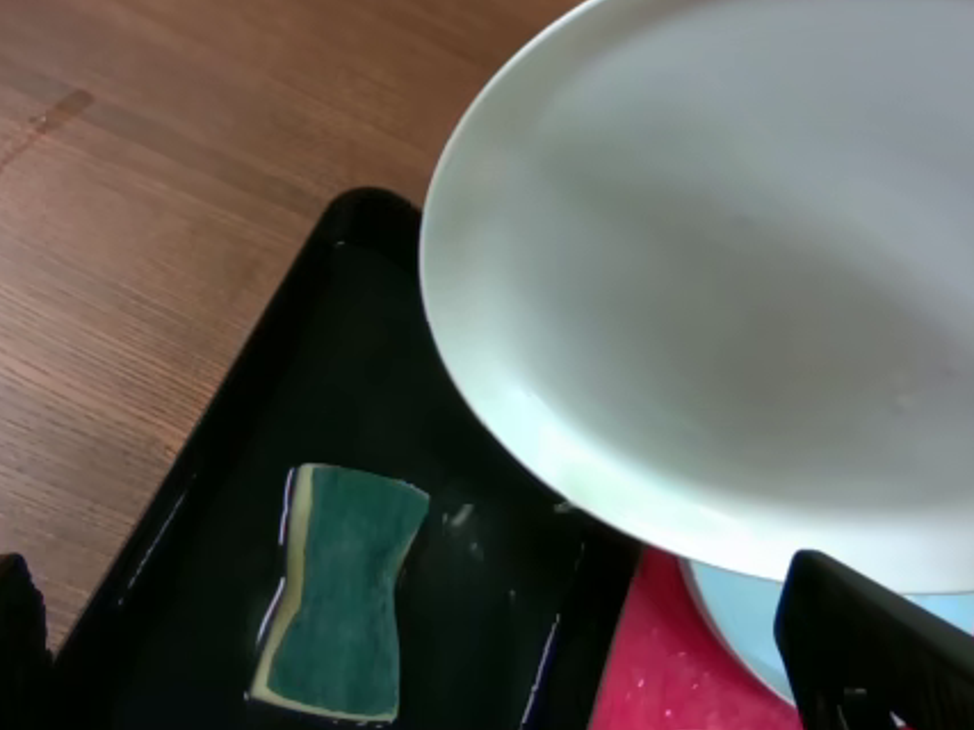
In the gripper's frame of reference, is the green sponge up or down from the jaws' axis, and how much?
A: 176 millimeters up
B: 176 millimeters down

B

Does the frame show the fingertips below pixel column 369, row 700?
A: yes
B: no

B

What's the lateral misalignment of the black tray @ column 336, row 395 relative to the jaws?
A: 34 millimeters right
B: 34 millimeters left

B

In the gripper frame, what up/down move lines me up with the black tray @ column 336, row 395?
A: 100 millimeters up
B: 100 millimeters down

B

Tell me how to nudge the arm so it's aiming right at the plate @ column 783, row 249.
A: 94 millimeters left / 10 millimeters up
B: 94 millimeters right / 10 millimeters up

B

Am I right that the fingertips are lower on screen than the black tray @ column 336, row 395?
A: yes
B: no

A

